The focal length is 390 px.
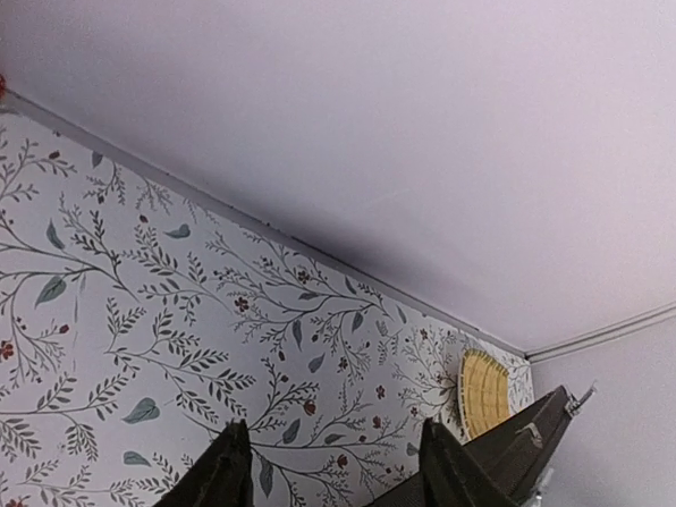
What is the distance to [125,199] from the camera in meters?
0.315

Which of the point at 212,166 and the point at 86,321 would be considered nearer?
the point at 86,321

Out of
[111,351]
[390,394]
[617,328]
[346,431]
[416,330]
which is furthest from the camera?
[617,328]

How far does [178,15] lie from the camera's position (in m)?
0.223

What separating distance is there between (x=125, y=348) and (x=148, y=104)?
206mm

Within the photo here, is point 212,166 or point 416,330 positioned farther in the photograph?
point 416,330

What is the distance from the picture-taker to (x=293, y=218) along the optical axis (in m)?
0.433

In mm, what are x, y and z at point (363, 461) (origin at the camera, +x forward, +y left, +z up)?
(400, -29, -238)

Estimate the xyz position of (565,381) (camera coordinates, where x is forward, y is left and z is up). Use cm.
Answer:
(84.1, -58.3, -33.1)

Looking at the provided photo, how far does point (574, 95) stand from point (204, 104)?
317mm

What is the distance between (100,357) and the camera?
254 millimetres

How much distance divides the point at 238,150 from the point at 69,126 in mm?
171

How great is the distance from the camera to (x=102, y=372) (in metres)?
0.252

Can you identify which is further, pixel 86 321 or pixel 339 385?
pixel 339 385

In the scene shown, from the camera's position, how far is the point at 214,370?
0.322m

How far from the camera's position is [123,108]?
0.956 feet

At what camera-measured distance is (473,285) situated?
22.63 inches

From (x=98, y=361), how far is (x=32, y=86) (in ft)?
0.835

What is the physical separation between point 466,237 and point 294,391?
0.274m

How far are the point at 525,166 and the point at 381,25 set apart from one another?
0.206 m

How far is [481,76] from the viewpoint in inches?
10.50

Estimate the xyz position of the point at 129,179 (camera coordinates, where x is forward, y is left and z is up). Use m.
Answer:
(0.324, 0.196, 0.069)

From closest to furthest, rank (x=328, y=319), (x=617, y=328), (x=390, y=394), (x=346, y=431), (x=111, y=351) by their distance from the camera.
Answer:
(x=111, y=351), (x=346, y=431), (x=328, y=319), (x=390, y=394), (x=617, y=328)
